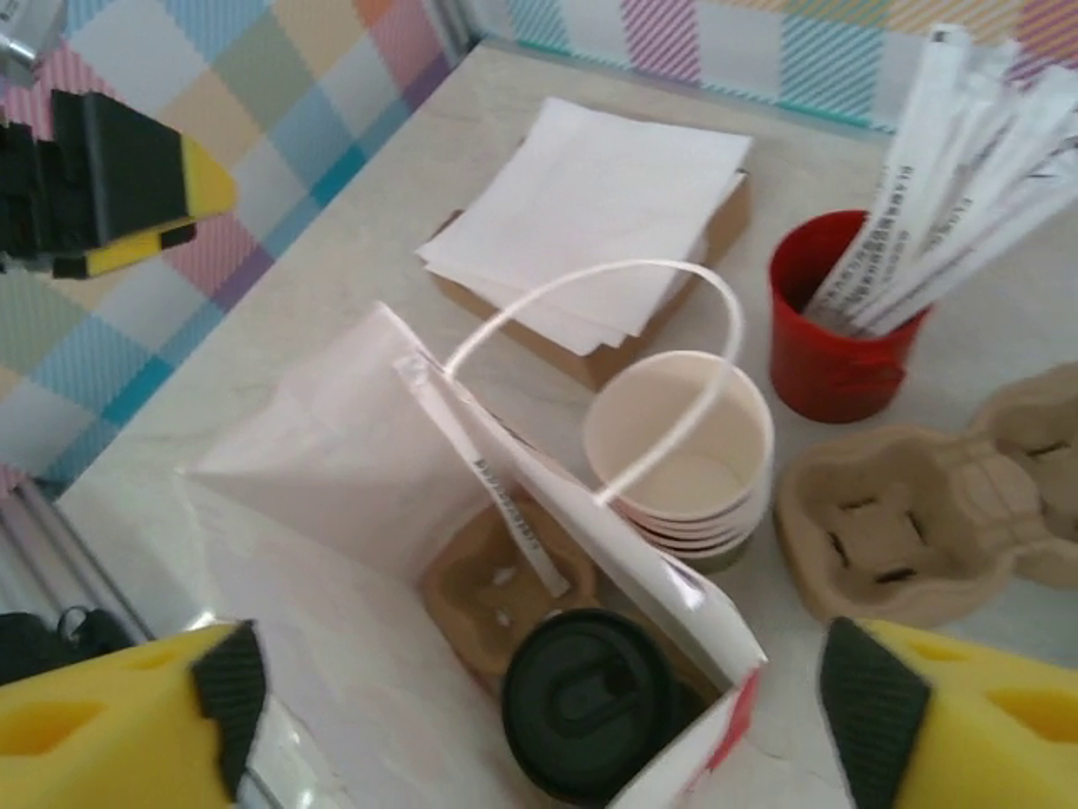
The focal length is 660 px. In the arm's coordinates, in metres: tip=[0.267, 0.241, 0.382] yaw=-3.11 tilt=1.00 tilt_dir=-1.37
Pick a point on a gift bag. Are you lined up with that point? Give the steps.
Gift bag: pixel (327, 501)
Going straight down, the gripper lands at: (674, 743)
Offset right in the image ≈ -0.164 m
Offset up in the image ≈ 0.114 m
Image right, in the arm's axes = (cos(yaw), sin(yaw)) = (cos(-3.11), sin(-3.11)) = (-1.000, -0.032)
Image up, in the arm's axes = (-sin(yaw), cos(yaw)) = (0.032, -1.000)
Move = offset right × image right + offset up × image up = -0.164 × (-1.000, -0.032) + 0.114 × (0.032, -1.000) = (0.168, -0.109) m
New position = tip + move = (0.267, 0.241) + (0.168, -0.109) = (0.435, 0.132) m
Distance to move = √(0.168² + (-0.109)²) = 0.200 m
Lined up (within 0.02 m)? 0.200 ≥ 0.02, so no
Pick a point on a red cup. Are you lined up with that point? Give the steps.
Red cup: pixel (836, 378)
Going straight down, the gripper lands at: (674, 743)
Offset right in the image ≈ 0.119 m
Offset up in the image ≈ 0.204 m
Image right, in the arm's axes = (cos(yaw), sin(yaw)) = (cos(-3.11), sin(-3.11)) = (-1.000, -0.032)
Image up, in the arm's axes = (-sin(yaw), cos(yaw)) = (0.032, -1.000)
Move = offset right × image right + offset up × image up = 0.119 × (-1.000, -0.032) + 0.204 × (0.032, -1.000) = (-0.112, -0.208) m
New position = tip + move = (0.267, 0.241) + (-0.112, -0.208) = (0.155, 0.033) m
Distance to move = √((-0.112)² + (-0.208)²) = 0.236 m
Lined up (within 0.02 m)? 0.236 ≥ 0.02, so no
